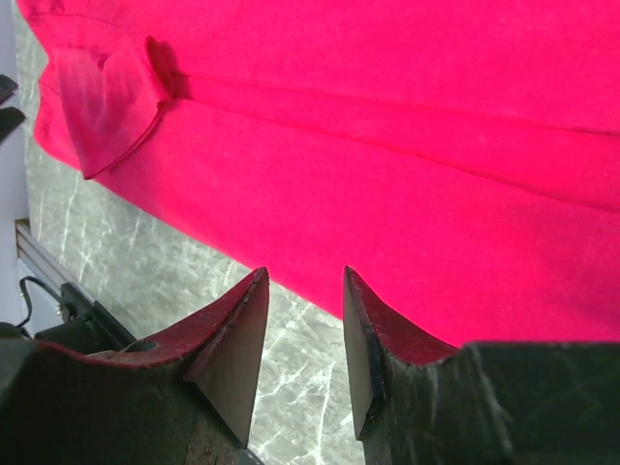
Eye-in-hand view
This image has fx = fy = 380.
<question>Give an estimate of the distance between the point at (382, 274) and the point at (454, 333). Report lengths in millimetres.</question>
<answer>It's about 52 mm.</answer>
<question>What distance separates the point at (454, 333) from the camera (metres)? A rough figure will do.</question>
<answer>Somewhere near 0.21 m.</answer>
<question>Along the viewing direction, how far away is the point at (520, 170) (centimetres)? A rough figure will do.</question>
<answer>Somewhere near 18 cm.</answer>
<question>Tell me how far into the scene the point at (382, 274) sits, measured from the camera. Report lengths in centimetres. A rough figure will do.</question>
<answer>The point at (382, 274) sits about 23 cm away.</answer>
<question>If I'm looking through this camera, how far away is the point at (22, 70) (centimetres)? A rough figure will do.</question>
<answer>It's 51 cm away.</answer>
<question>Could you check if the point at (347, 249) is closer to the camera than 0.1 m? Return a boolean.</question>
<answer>False</answer>
